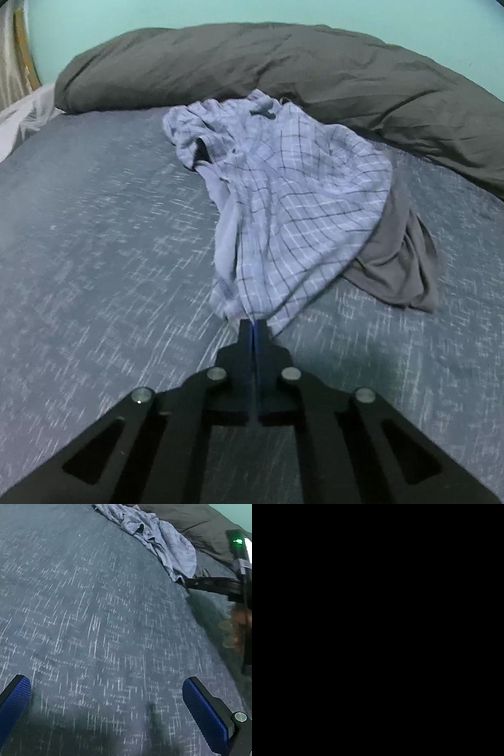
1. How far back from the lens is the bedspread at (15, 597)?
167 mm
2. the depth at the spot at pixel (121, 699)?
158 mm
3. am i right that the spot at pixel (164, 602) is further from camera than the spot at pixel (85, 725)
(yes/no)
Yes
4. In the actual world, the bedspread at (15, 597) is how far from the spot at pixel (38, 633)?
51 mm
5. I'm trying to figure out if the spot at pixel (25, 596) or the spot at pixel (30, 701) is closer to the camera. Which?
The spot at pixel (30, 701)
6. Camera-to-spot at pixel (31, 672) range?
134 mm
